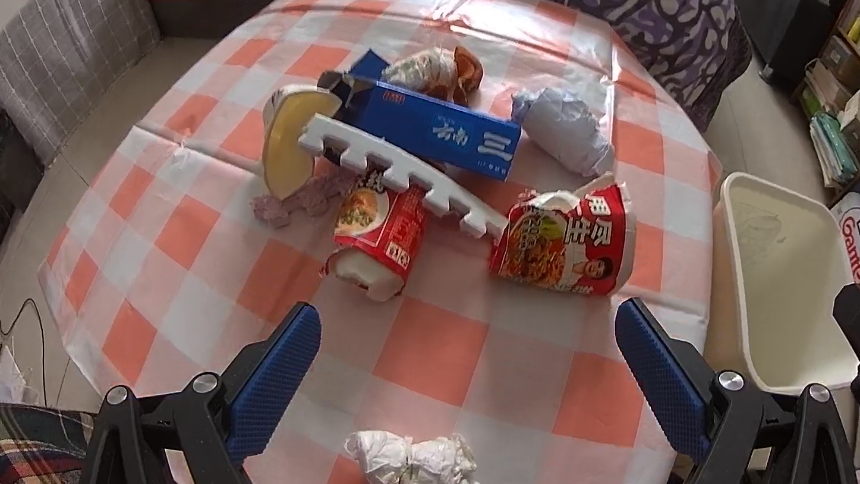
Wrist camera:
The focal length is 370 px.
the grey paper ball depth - 232 millimetres
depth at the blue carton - 210 millimetres
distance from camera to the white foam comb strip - 189 millimetres
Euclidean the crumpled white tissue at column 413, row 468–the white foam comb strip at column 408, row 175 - 146 millimetres
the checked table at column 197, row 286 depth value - 198 millimetres
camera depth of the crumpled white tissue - 133 millimetres
